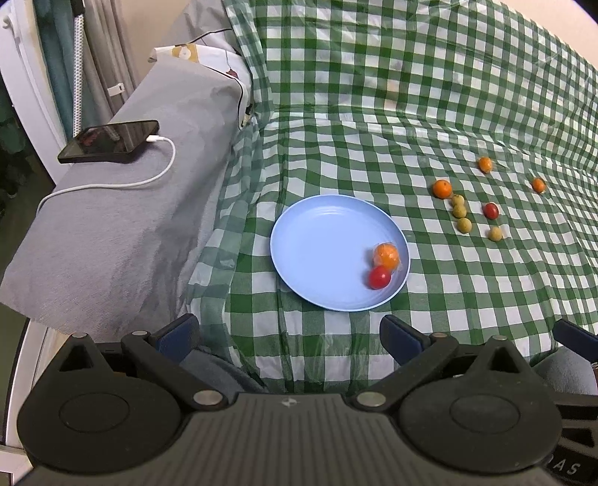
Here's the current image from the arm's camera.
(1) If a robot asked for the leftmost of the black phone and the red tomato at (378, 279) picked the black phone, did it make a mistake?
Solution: no
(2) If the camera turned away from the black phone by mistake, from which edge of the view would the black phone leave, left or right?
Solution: left
